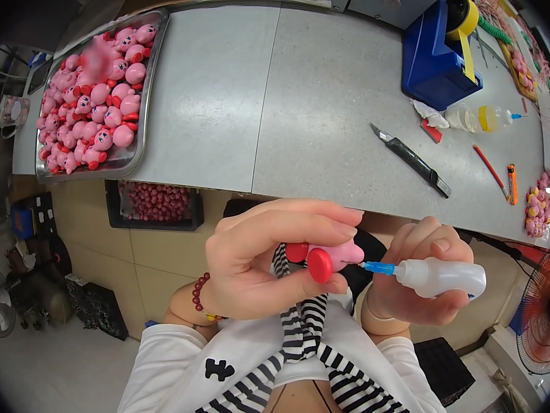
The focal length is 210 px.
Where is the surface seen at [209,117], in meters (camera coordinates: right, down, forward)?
(-0.074, -0.101, 0.217)

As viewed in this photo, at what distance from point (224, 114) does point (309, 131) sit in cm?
9.7

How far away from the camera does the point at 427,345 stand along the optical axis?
1069 mm

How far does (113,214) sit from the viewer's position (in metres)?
0.955

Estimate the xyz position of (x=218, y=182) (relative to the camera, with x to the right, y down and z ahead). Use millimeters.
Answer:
(-63, -27, 231)

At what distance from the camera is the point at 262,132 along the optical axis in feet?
0.726

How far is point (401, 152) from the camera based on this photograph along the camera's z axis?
214mm

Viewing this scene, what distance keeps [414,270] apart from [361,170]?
0.156 m

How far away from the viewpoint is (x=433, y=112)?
0.190 metres

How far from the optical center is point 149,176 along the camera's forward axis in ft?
0.756

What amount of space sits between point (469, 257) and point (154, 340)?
0.320m

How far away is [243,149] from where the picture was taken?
22.5 centimetres

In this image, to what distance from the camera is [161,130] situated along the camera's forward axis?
0.218 metres

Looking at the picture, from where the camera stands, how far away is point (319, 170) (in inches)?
8.98

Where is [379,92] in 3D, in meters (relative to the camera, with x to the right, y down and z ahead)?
(0.127, -0.140, 0.208)
